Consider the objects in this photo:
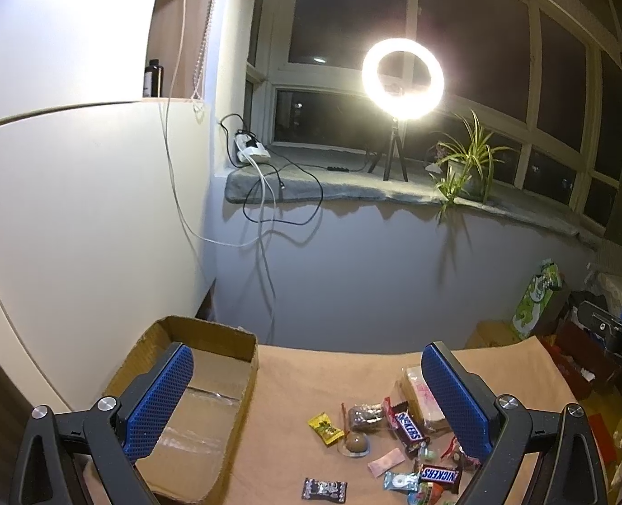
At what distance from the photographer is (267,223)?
0.744m

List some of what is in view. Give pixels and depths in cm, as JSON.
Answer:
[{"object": "black-and-white candy", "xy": [324, 490], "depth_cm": 22.4}, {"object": "tan-covered table", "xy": [313, 371], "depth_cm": 39.9}, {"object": "yellow candy", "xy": [325, 427], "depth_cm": 30.1}]

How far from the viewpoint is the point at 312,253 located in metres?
0.776

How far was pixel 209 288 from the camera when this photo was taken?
76.7 cm

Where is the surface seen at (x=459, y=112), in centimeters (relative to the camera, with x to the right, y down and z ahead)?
(80.5, -75.9, 118.5)

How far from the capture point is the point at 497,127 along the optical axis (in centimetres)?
118.8

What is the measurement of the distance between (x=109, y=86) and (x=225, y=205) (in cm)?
49.5

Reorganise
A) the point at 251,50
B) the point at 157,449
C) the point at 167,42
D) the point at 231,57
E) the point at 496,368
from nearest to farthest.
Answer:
the point at 157,449
the point at 496,368
the point at 167,42
the point at 231,57
the point at 251,50

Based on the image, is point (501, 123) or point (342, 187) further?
point (501, 123)

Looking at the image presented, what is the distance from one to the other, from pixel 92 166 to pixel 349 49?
135.8 cm

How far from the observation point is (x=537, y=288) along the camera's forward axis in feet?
2.331

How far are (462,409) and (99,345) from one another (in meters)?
0.427

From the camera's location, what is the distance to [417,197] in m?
0.678

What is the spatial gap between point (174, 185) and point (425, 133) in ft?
4.129

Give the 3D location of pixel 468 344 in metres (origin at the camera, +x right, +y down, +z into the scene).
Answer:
(0.614, 0.353, 0.899)

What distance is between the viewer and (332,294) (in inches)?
32.65

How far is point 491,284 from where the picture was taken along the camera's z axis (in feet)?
2.559

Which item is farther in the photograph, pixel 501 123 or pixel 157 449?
pixel 501 123
